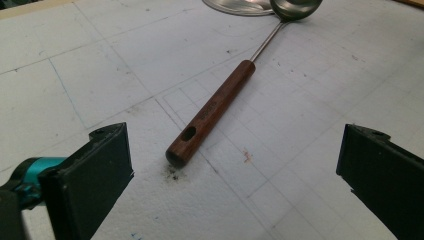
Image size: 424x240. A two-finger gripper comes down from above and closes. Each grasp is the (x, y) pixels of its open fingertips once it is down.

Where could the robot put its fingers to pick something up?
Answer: [[199, 102], [238, 120]]

